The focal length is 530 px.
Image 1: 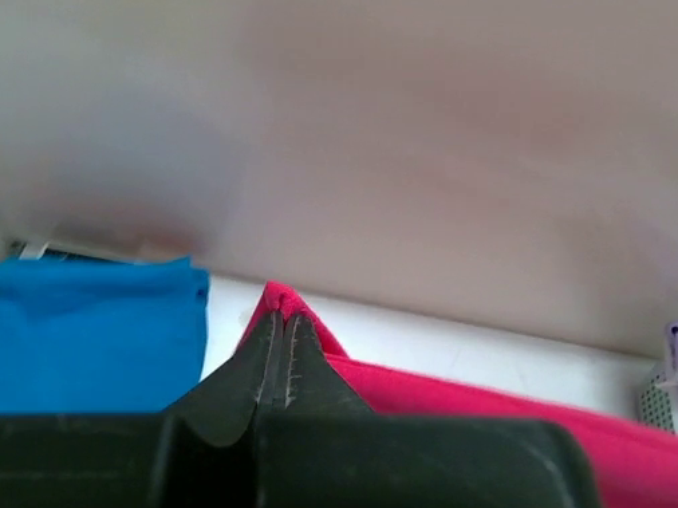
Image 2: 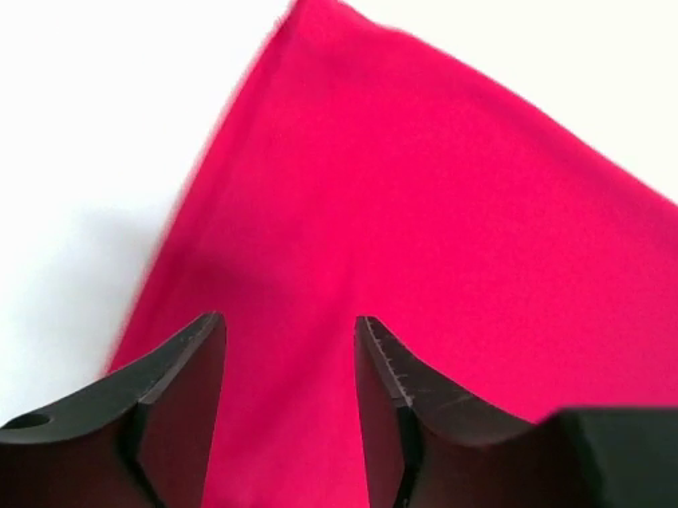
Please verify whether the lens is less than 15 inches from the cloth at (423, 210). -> Yes.
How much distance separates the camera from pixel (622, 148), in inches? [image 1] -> 19.4 inches.
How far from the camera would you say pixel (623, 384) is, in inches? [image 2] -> Around 11.8 inches.
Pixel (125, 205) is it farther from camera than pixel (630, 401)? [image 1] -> No.
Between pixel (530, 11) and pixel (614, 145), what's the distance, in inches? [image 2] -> They're about 3.0 inches apart.
